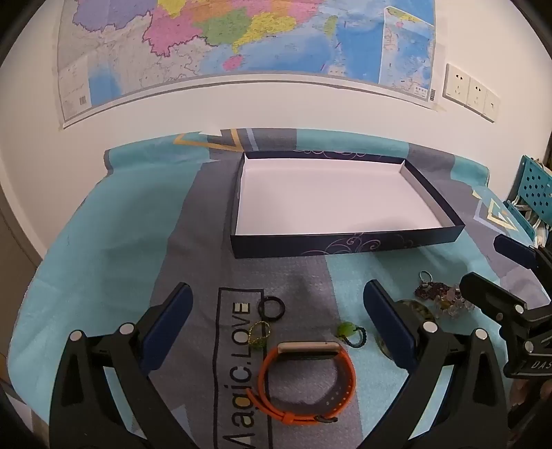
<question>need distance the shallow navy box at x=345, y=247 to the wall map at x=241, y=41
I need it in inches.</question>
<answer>Approx. 14.6 in</answer>
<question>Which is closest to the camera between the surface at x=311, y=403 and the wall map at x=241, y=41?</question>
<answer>The surface at x=311, y=403</answer>
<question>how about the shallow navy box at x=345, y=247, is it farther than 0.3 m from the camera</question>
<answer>No</answer>
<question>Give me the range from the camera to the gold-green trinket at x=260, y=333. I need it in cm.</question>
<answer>Approx. 14.9 cm</answer>
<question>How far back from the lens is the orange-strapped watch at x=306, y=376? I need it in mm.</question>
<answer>Approx. 123 mm</answer>
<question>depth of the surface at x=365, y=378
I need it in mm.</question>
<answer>Approx. 118 mm</answer>
